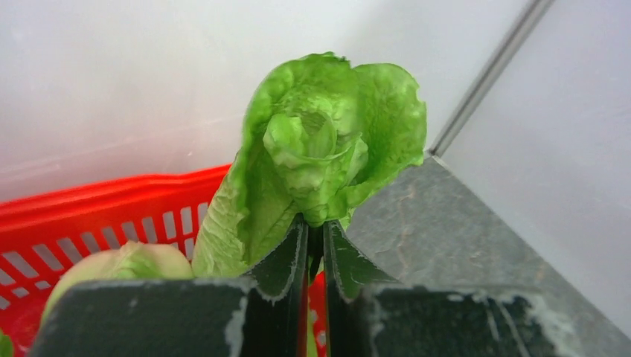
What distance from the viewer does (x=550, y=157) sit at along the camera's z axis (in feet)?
1.987

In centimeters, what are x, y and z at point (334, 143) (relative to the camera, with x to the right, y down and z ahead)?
(0.5, -1.3, 11.9)

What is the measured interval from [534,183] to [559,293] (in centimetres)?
21.1

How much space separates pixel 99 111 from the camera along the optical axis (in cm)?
26.4

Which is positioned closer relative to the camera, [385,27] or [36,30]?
[36,30]

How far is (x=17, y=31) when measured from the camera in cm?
19.9

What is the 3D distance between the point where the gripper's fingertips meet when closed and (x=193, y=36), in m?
0.206

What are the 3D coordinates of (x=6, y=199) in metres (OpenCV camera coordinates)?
(-0.266, 0.017, 0.269)

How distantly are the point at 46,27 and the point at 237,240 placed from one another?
20.2cm

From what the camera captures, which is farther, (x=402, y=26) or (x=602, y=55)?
(x=602, y=55)

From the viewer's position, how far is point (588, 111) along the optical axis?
1.765 feet

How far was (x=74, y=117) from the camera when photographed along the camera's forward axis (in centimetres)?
25.6

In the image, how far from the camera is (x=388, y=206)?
0.630 meters

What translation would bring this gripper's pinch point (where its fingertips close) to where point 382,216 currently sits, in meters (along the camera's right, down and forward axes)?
(0.120, 0.051, 0.462)

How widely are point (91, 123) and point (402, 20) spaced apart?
355 millimetres

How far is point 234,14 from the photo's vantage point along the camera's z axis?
27.1 centimetres

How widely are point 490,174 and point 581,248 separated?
0.214 meters

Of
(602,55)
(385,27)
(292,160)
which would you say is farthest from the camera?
(602,55)

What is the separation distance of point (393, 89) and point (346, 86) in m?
0.018

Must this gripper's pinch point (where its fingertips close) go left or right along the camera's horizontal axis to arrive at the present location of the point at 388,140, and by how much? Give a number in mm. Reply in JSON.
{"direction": "right", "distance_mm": 28}

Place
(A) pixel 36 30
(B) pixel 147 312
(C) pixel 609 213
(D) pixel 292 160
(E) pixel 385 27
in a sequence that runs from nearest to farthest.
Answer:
(B) pixel 147 312 → (D) pixel 292 160 → (A) pixel 36 30 → (E) pixel 385 27 → (C) pixel 609 213

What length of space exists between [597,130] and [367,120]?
0.610m

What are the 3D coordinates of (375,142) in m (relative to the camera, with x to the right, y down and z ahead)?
(0.022, -0.015, 0.128)

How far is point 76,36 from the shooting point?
0.218 metres

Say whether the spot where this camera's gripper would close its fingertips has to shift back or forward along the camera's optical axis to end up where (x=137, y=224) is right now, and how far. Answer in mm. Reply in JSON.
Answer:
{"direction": "forward", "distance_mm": 127}

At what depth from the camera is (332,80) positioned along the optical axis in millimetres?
123

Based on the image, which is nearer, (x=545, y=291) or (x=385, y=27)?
(x=385, y=27)
